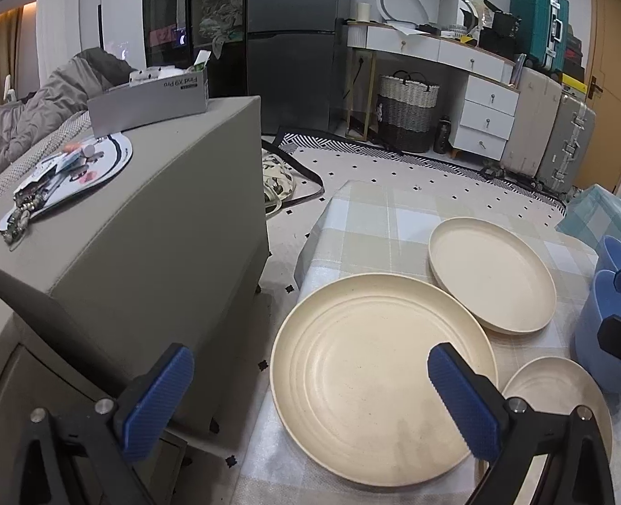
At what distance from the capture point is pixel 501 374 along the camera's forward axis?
21.2 centimetres

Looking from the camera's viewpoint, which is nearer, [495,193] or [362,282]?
[362,282]

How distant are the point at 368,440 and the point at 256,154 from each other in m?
0.45

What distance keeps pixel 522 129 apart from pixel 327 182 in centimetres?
126.4

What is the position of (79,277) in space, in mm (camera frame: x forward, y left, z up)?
(136, 150, -15)

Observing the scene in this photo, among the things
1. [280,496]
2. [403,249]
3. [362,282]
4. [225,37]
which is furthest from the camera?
[225,37]

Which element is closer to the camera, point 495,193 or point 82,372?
point 82,372

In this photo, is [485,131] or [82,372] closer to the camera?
[82,372]

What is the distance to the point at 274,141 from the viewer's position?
150.7cm

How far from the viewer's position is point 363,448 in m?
0.17

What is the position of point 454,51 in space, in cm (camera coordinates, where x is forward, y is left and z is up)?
(104.7, -75.4, 106.4)

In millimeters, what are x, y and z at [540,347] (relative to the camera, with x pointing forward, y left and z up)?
(230, -268, -108)

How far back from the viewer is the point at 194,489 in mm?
359

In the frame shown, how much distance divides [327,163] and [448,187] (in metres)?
0.61

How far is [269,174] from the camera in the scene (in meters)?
1.01

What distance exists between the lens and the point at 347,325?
0.26 m

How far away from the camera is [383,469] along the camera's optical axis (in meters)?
0.15

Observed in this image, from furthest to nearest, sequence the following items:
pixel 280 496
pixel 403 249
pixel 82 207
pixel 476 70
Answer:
pixel 476 70 > pixel 403 249 > pixel 82 207 > pixel 280 496

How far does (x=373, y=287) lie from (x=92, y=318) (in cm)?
25.4

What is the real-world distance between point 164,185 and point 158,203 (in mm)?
18

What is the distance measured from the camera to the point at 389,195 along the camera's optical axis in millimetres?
441

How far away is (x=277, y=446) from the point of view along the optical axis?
175 millimetres

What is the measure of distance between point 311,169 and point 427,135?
0.81 meters
